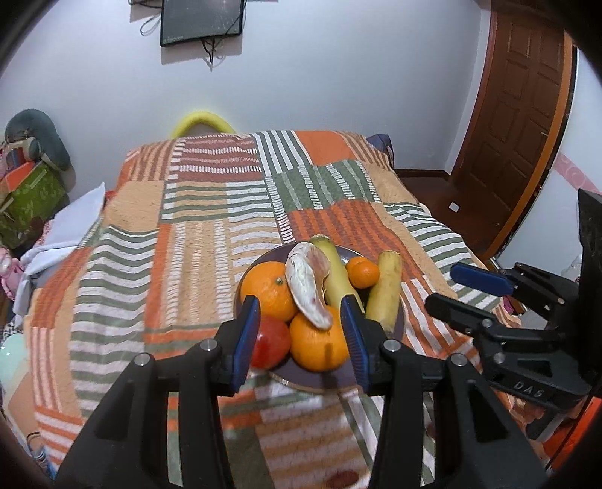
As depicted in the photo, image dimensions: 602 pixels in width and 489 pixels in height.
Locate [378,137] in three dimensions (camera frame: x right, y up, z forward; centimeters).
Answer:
(47.7, 65.9, 129.0)

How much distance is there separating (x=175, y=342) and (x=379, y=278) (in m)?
0.23

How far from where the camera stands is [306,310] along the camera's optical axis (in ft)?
0.59

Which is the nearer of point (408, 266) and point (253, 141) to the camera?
point (408, 266)

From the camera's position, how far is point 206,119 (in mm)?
1014

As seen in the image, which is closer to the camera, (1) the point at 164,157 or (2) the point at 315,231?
(2) the point at 315,231

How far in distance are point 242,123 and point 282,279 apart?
1188 mm

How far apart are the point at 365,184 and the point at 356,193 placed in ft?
0.15

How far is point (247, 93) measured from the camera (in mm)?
1015

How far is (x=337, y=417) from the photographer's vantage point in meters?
0.17

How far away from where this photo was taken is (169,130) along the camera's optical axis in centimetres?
99.5

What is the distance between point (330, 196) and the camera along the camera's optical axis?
0.41 m

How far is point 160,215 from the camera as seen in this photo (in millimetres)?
342

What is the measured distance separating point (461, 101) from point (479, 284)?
2130mm

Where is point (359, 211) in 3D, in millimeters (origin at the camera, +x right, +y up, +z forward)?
(101, 55, 398)

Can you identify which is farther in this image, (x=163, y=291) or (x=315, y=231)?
(x=315, y=231)

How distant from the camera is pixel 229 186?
0.42m

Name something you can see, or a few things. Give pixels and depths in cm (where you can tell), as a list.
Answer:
- dark round plate (320,385): 18.4 cm
- red tomato (271,347): 17.3 cm
- wooden door (527,124)
- bedspread (211,233): 34.0 cm
- peeled pomelo segment (309,287): 18.6 cm
